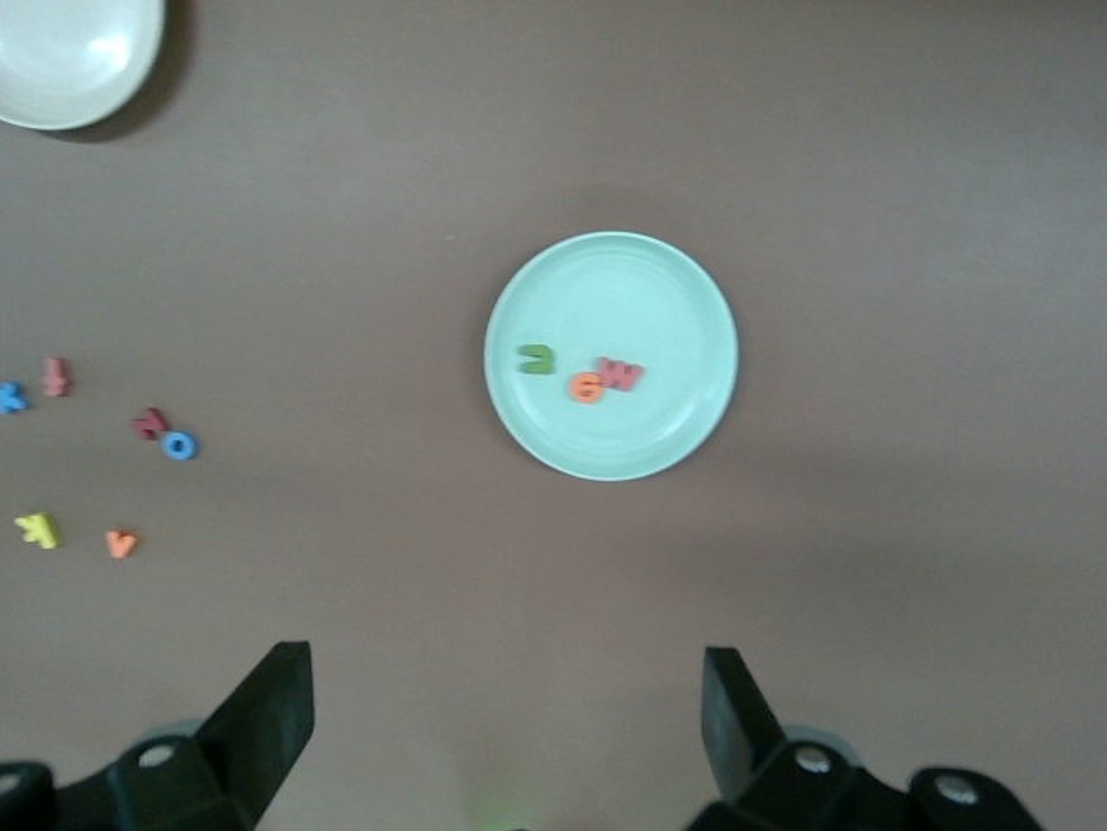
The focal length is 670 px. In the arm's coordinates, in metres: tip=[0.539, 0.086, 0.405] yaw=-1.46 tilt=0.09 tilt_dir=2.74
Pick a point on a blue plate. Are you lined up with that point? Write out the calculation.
Blue plate: pixel (616, 295)
Spot straight below the gripper: (560, 397)
Gap right in the picture ≈ 0.047 m
Gap up in the picture ≈ 0.083 m
Picture right, in the arm's axes = (cos(yaw), sin(yaw)) = (cos(-1.46), sin(-1.46)) = (0.111, -0.994)
Picture up, in the arm's axes = (-sin(yaw), cos(yaw)) = (0.994, 0.111)
Move = gap right × picture right + gap up × picture up = 0.047 × (0.111, -0.994) + 0.083 × (0.994, 0.111) = (0.088, -0.038) m
Goal = tip + move = (0.539, 0.086) + (0.088, -0.038) = (0.627, 0.048) m
Length of the move = √(0.088² + (-0.038)²) = 0.096 m
Lined up (within 0.02 m)? 0.096 ≥ 0.02, so no
